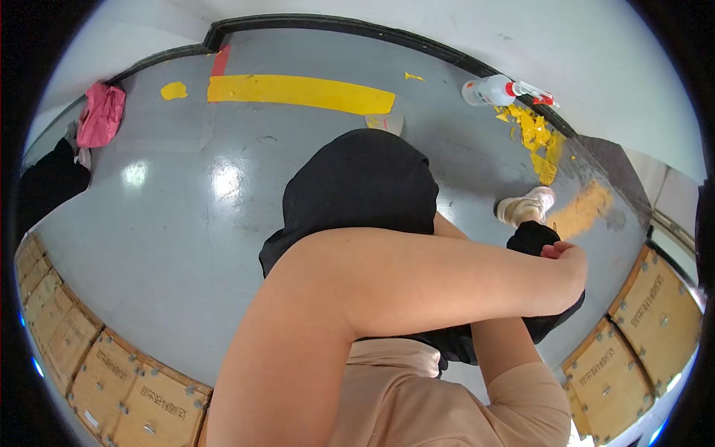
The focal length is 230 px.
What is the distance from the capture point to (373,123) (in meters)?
0.510

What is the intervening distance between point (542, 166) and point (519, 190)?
0.133 m

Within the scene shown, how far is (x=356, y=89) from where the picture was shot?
474mm

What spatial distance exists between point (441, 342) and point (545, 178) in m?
0.660

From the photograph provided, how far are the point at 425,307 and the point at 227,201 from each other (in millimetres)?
675

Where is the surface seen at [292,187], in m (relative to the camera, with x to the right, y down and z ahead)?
(-0.070, -0.048, 0.207)

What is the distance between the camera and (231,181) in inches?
22.48

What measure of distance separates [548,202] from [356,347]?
28.66 inches

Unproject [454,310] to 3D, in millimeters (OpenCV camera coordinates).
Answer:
(52, 43, 124)

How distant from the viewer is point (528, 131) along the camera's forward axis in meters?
0.512

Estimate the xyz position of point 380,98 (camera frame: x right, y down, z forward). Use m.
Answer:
(0.036, -0.341, 0.484)

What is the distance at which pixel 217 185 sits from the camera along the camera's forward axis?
573 mm

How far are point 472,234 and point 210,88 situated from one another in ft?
2.932

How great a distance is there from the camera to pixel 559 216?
0.664 m

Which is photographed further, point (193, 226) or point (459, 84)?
point (193, 226)

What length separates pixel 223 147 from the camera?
52.1 cm

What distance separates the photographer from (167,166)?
0.535 meters

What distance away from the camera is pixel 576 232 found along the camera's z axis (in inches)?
27.41

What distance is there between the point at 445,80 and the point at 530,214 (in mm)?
435
